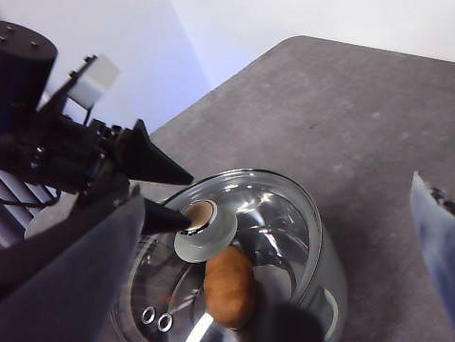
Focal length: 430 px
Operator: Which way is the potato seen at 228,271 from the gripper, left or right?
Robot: Left
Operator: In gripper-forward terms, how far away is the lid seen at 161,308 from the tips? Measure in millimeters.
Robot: 262mm
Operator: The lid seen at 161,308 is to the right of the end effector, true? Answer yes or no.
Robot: No
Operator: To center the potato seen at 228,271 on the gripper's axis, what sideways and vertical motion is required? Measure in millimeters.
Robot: Left by 55mm / down by 263mm
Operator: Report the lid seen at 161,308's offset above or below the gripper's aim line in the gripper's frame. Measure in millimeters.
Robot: Down by 314mm
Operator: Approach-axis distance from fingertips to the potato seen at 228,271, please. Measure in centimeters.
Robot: 26.4cm
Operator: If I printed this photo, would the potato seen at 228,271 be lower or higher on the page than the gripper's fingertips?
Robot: Lower
